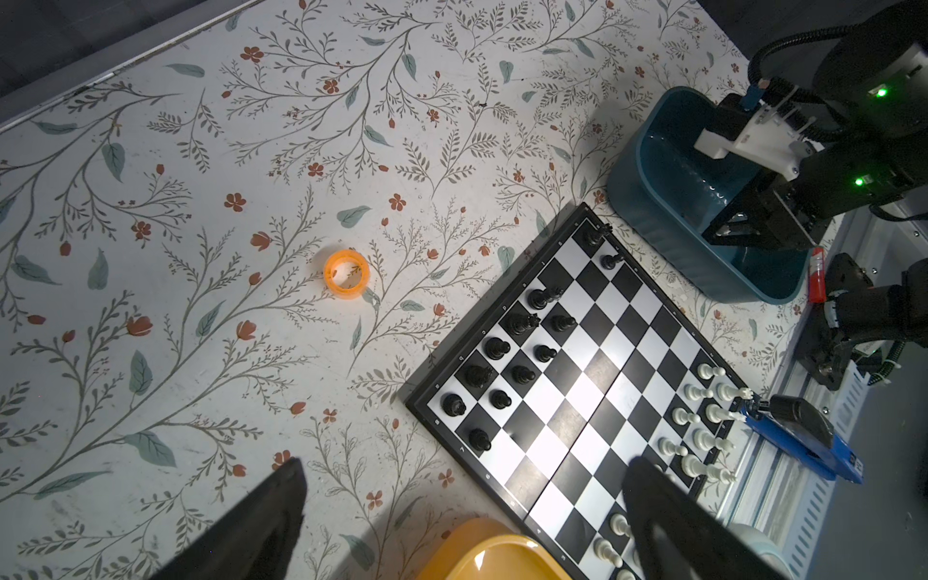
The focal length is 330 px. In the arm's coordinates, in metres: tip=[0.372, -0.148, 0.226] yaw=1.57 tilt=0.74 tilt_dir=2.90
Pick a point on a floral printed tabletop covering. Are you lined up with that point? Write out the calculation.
Floral printed tabletop covering: pixel (398, 129)
Going straight down, the gripper lands at: (411, 412)
Error right in the picture ≈ -0.022 m
Error up in the picture ≈ 0.265 m
Picture right, in the arm's axes = (cos(yaw), sin(yaw)) = (cos(1.57), sin(1.57)) = (0.001, 1.000)
Picture up, in the arm's axes = (-sin(yaw), cos(yaw)) = (-1.000, 0.001)
Move = error right · picture right + error up · picture up = -0.022 · (0.001, 1.000) + 0.265 · (-1.000, 0.001) = (-0.265, -0.022) m
Goal = tip + move = (0.372, -0.148) + (-0.265, -0.022) = (0.107, -0.170) m
Length of the move = √((-0.265)² + (-0.022)²) = 0.266 m
Lined up (within 0.02 m)? 0.266 ≥ 0.02, so no
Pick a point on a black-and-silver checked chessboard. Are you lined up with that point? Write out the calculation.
Black-and-silver checked chessboard: pixel (587, 417)
Going straight down, the gripper lands at: (411, 412)
Error right in the picture ≈ 0.173 m
Error up in the picture ≈ -0.010 m
Picture right, in the arm's axes = (cos(yaw), sin(yaw)) = (cos(1.57), sin(1.57)) = (0.001, 1.000)
Picture up, in the arm's axes = (-sin(yaw), cos(yaw)) = (-1.000, 0.001)
Move = error right · picture right + error up · picture up = 0.173 · (0.001, 1.000) + (-0.010) · (-1.000, 0.001) = (0.010, 0.173) m
Goal = tip + move = (0.372, -0.148) + (0.010, 0.173) = (0.382, 0.025) m
Length of the move = √(0.010² + 0.173²) = 0.173 m
Lined up (within 0.02 m)? 0.173 ≥ 0.02, so no
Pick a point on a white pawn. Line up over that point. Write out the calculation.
White pawn: pixel (703, 440)
Going straight down, the gripper lands at: (411, 412)
Error right in the picture ≈ 0.303 m
Error up in the picture ≈ -0.034 m
Picture right, in the arm's axes = (cos(yaw), sin(yaw)) = (cos(1.57), sin(1.57)) = (0.001, 1.000)
Picture up, in the arm's axes = (-sin(yaw), cos(yaw)) = (-1.000, 0.001)
Move = error right · picture right + error up · picture up = 0.303 · (0.001, 1.000) + (-0.034) · (-1.000, 0.001) = (0.034, 0.303) m
Goal = tip + move = (0.372, -0.148) + (0.034, 0.303) = (0.406, 0.155) m
Length of the move = √(0.034² + 0.303²) = 0.305 m
Lined up to begin with (within 0.02 m)? 0.305 ≥ 0.02, so no
